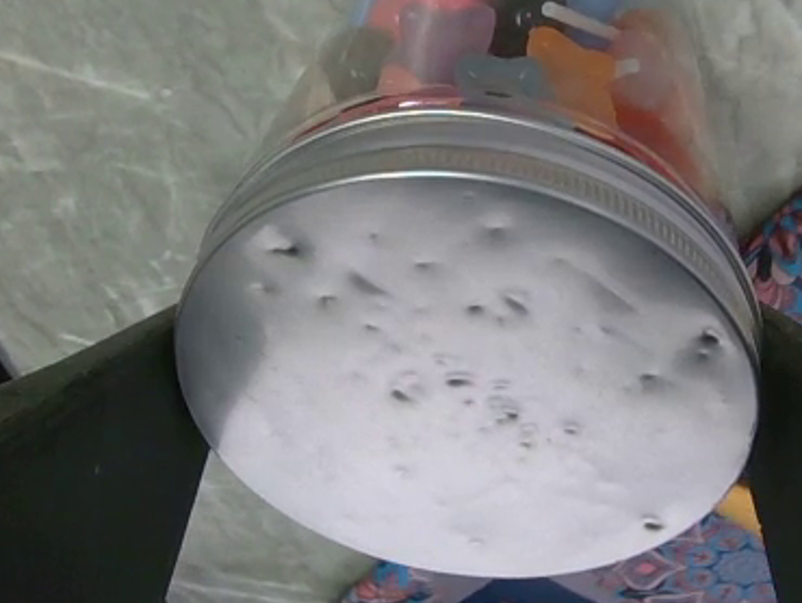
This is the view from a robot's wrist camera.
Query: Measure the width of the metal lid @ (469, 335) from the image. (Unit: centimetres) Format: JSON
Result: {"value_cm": 7.6}
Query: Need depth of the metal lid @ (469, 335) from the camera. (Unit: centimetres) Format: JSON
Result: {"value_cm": 11.2}
